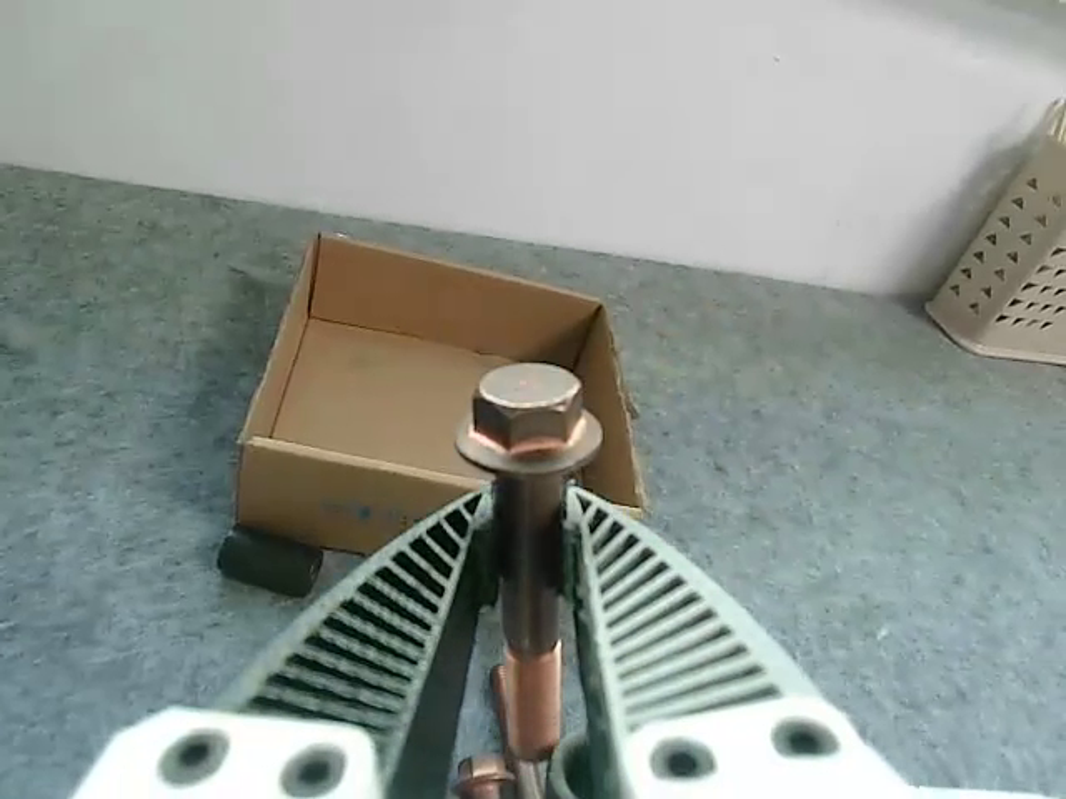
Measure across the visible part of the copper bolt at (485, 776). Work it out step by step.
Actual size ≈ 1.7 cm
Edges: (458, 776), (512, 776)
Apparent size = 512 - 458 = 54 px
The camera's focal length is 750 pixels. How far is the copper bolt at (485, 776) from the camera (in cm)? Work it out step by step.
Depth = focal length · actual size / apparent size = 750 · 1.7 / 54 = 23.6 cm
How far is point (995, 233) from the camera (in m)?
0.59
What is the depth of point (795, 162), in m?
0.54
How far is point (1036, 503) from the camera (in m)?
0.47
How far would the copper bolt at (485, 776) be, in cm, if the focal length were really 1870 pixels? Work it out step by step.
Depth = focal length · actual size / apparent size = 1870 · 1.7 / 54 = 58.9 cm
